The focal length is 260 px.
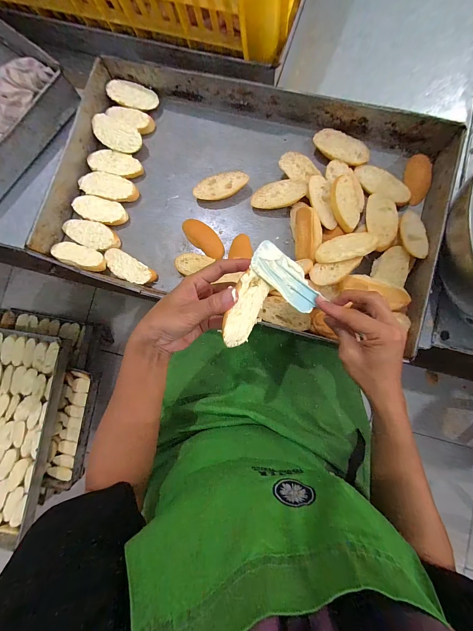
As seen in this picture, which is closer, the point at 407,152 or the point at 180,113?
the point at 407,152

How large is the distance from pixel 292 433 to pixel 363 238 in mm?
300

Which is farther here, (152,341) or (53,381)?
(53,381)

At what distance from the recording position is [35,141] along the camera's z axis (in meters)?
0.477

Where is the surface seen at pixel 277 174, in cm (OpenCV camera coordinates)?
(7.3, -25.1, 45.5)

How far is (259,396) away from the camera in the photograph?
43.7 centimetres

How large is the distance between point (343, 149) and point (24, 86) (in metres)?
0.557

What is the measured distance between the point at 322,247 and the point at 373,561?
336mm

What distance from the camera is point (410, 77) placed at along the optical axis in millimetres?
457

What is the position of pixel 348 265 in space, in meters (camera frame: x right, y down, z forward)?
(0.160, -0.072, 0.367)

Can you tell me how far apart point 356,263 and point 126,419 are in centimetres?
35.9

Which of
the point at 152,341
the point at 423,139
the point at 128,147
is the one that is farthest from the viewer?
the point at 128,147

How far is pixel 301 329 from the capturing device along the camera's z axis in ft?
1.251

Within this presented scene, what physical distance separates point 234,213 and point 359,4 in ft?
1.542

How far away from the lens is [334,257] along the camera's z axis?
1.194 ft

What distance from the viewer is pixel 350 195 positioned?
0.403 metres

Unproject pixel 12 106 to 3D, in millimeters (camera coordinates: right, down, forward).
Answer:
(-392, -365, 455)

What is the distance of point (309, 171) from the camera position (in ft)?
1.393

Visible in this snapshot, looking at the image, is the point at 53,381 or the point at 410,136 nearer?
the point at 410,136

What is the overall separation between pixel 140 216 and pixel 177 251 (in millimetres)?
95

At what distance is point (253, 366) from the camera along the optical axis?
1.507ft

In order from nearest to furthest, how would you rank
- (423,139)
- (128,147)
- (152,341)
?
(152,341) → (423,139) → (128,147)

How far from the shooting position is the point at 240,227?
45.1cm
